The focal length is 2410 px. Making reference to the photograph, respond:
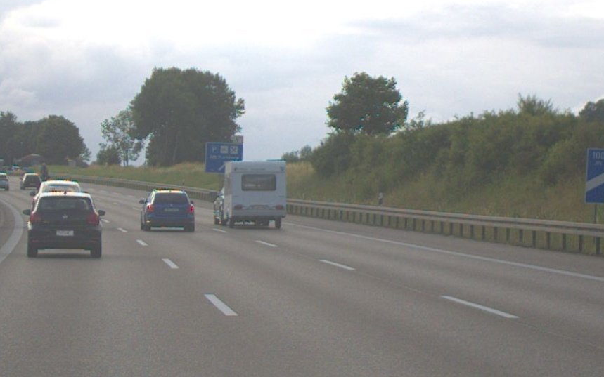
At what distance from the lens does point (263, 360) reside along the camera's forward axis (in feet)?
69.2

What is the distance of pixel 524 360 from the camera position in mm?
21763

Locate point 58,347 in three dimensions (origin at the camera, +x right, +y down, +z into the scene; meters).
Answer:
(-2.31, 1.50, 22.69)

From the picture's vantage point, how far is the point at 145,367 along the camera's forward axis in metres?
19.9

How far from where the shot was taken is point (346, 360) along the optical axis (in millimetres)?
21185

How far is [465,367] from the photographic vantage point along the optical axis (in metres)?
20.4

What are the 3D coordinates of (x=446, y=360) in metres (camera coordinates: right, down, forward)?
(1.28, 1.52, 21.41)

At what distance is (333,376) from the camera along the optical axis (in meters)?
19.3

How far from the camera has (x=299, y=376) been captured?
63.2 ft

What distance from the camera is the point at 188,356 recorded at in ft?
70.6

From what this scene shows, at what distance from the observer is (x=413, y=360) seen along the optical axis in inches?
842

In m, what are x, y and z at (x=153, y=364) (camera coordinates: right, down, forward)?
(-1.27, 1.50, 20.56)
